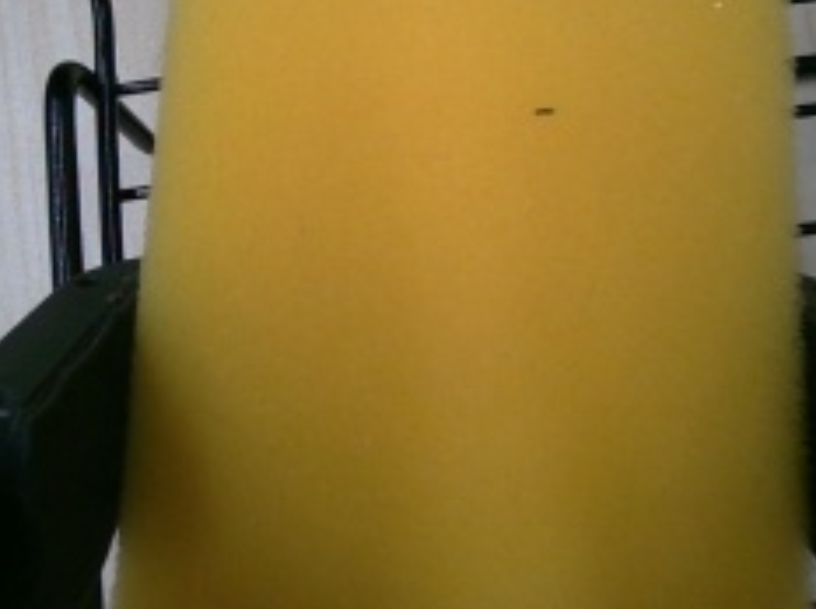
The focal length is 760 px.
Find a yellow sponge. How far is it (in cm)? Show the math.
Position in the image: (464, 467)
Opposite edges: (145, 274), (793, 274)
Size in pixels = 793 - 145 = 648 px
True size ≈ 6.7 cm
Depth = focal length * true size / size in pixels = 760 * 6.7 / 648 = 7.9 cm
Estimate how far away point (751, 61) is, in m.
0.08
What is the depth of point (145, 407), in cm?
7.6
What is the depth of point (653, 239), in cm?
7.8
